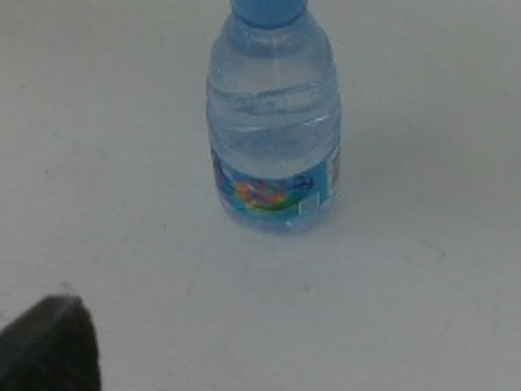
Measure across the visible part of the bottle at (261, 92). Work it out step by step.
Actual span ≈ 6.1 cm
Edge pixels: (207, 92), (339, 92)
Span in the image = 339 − 207 = 132 px
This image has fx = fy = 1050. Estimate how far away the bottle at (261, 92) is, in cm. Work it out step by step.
Distance = focal length × actual span ÷ span in the image = 1050 × 6.1 ÷ 132 = 48.5 cm
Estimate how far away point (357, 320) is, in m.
0.527
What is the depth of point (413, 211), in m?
0.569
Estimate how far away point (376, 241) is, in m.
0.557
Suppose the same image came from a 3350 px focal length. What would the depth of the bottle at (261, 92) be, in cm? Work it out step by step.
Distance = focal length × actual span ÷ span in the image = 3350 × 6.1 ÷ 132 = 154.8 cm
